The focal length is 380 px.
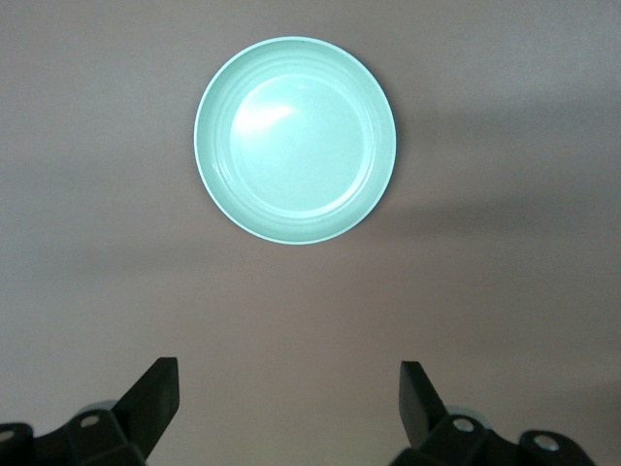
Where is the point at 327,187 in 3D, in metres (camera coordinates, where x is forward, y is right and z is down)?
(0.399, 0.015, -0.052)

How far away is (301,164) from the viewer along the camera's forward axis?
39.5cm

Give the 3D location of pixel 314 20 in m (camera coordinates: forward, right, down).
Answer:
(0.356, 0.001, -0.206)

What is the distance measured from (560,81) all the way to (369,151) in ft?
0.632

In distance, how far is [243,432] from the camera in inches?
20.67

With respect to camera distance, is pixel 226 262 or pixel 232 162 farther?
pixel 226 262

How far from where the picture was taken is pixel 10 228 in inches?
17.63

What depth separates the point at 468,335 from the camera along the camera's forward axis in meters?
0.451

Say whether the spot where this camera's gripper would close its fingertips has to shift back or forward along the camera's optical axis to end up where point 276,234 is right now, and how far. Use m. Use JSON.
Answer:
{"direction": "forward", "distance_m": 0.241}

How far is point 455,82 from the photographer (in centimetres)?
36.4

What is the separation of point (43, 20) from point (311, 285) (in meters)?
0.389

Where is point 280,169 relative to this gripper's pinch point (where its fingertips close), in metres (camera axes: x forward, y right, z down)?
(0.234, -0.024, -0.134)

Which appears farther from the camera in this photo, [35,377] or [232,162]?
[35,377]

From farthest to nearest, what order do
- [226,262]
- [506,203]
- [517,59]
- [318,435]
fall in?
[318,435] > [226,262] > [506,203] > [517,59]

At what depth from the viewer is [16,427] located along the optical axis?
100mm

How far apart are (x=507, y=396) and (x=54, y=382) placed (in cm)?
61.0

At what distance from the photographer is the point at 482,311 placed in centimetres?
44.0

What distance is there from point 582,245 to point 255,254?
0.362 meters

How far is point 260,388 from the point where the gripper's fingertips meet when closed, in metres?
0.366

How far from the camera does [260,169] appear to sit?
40.0cm

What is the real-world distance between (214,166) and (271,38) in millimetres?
138

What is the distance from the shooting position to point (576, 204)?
39.3 cm

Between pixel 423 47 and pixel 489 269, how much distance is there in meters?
0.246

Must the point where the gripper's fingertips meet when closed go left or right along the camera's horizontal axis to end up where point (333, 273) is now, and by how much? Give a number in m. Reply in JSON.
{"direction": "right", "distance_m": 0.033}

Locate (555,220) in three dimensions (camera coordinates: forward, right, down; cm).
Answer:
(40.0, 26.0, -1.7)

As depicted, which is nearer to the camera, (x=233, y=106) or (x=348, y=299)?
(x=233, y=106)

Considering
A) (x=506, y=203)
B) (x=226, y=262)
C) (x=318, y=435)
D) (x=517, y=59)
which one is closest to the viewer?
(x=517, y=59)
